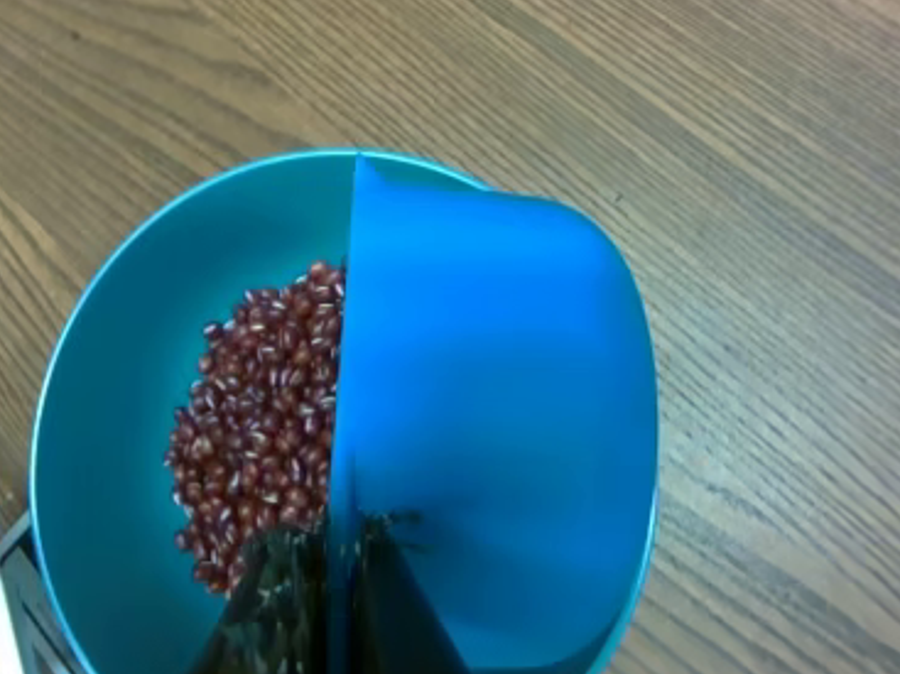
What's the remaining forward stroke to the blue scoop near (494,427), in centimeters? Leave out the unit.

1.1

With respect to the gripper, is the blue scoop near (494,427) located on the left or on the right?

right

